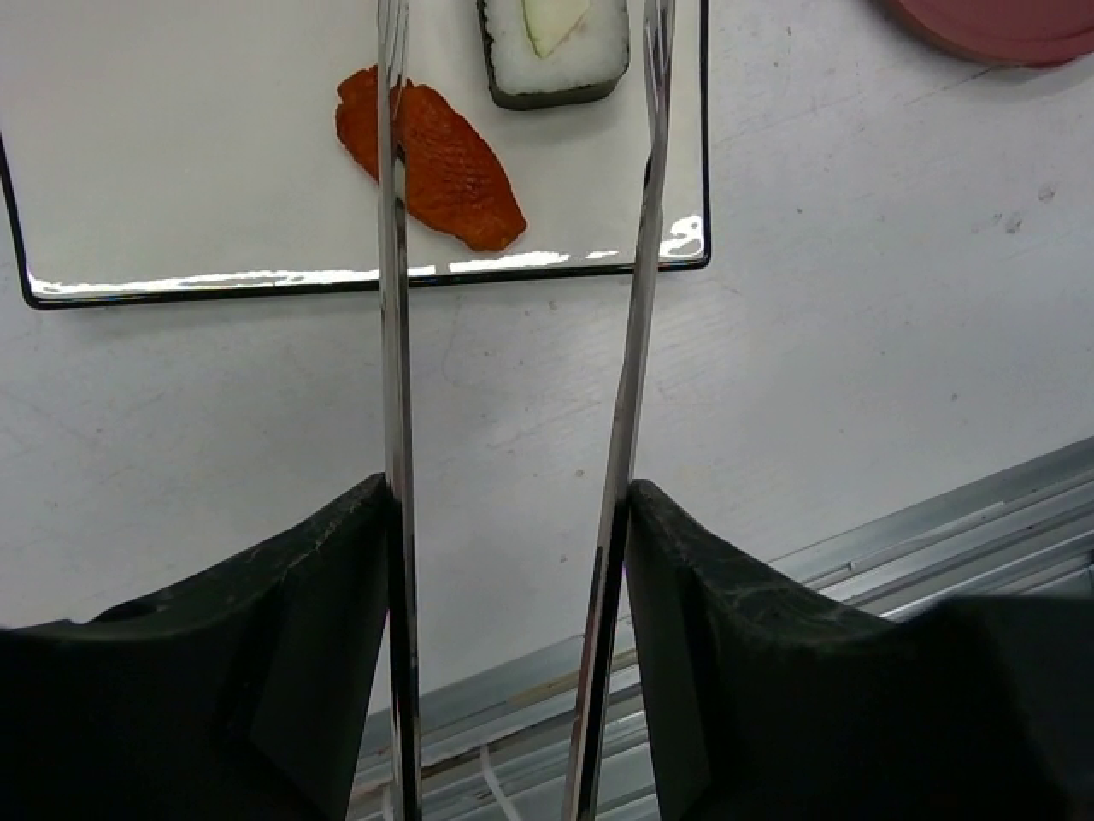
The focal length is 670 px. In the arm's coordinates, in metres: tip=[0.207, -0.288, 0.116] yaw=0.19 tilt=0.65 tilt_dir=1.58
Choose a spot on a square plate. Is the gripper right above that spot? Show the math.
Square plate: at (176, 166)
Where the gripper would land: (484, 393)
Error right in the image ~ -0.094 m
Error up in the image ~ 0.078 m
Image right, in the arm's axes = (cos(yaw), sin(yaw)) = (cos(0.19), sin(0.19)) = (0.982, 0.189)
Image up, in the arm's axes = (-sin(yaw), cos(yaw)) = (-0.189, 0.982)
Move = error right * image right + error up * image up = -0.094 * (0.982, 0.189) + 0.078 * (-0.189, 0.982) = (-0.107, 0.059) m
New position = tip + move = (0.207, -0.288) + (-0.107, 0.059) = (0.100, -0.229) m
Length of the move = sqrt((-0.107)**2 + 0.059**2) = 0.122 m
Lined up (within 0.02 m)? 0.122 >= 0.02, so no
